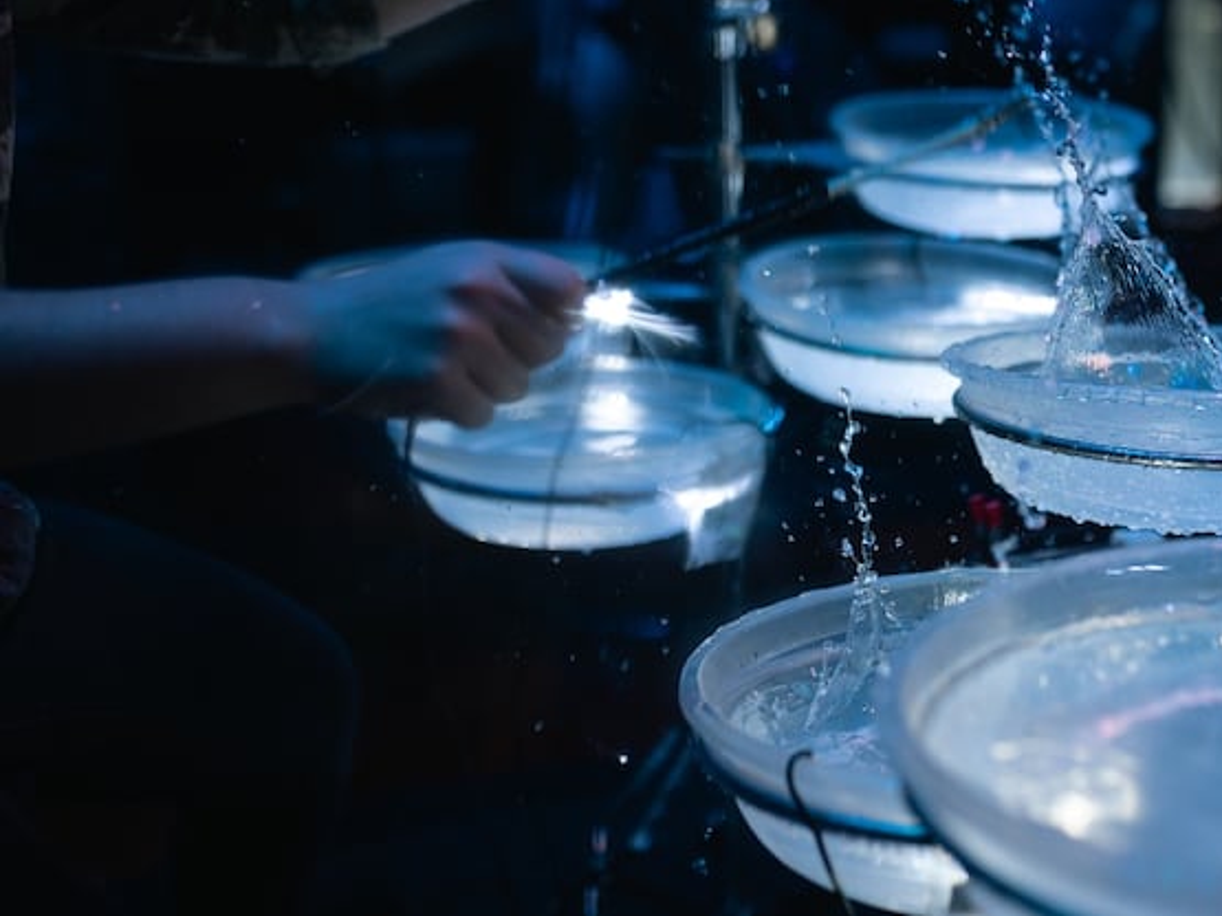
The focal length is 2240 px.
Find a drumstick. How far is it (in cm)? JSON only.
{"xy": [811, 192], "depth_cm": 123.6}
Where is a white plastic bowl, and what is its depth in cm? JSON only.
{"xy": [1203, 432], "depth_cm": 102.1}
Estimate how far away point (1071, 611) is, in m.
0.895
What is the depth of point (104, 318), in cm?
97.2
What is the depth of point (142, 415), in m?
0.985
